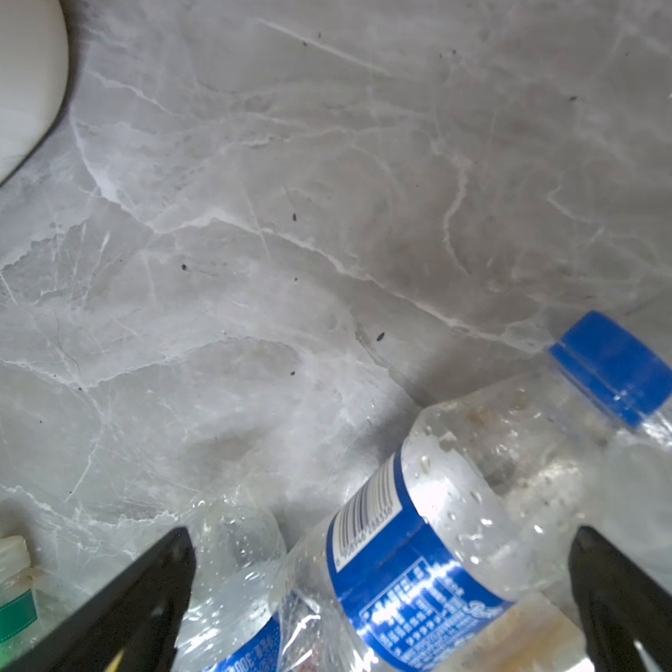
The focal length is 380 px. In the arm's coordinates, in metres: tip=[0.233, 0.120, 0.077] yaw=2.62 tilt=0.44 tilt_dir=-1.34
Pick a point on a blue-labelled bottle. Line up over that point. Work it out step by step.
Blue-labelled bottle: pixel (451, 511)
Spot straight below the gripper: (398, 506)
Gap right in the image ≈ 0.016 m
Gap up in the image ≈ 0.002 m
Image right, in the arm's axes = (cos(yaw), sin(yaw)) = (cos(2.62), sin(2.62)) = (-0.867, 0.498)
Image up, in the arm's axes = (-sin(yaw), cos(yaw)) = (-0.498, -0.867)
Move = gap right × image right + gap up × image up = 0.016 × (-0.867, 0.498) + 0.002 × (-0.498, -0.867) = (-0.015, 0.006) m
Target = tip + move = (0.233, 0.120) + (-0.015, 0.006) = (0.218, 0.126) m
Distance to move = √((-0.015)² + 0.006²) = 0.016 m
Lined up before moving (within 0.02 m)? 0.016 < 0.02, so yes
